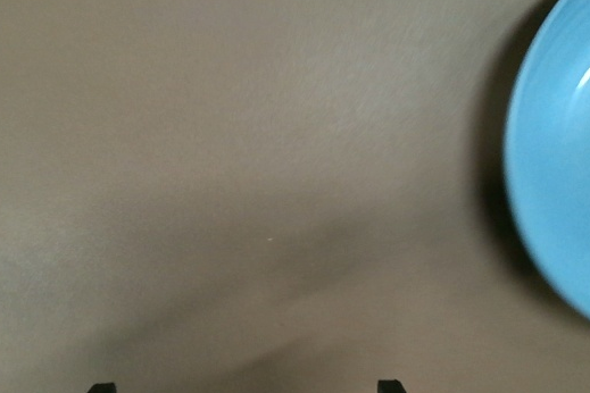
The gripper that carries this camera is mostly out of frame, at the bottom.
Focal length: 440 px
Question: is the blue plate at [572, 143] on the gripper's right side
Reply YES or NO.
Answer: YES

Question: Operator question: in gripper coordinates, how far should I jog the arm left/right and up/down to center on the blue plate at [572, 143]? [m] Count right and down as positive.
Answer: (0.155, -0.095)

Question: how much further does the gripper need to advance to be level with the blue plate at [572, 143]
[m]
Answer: 0.059

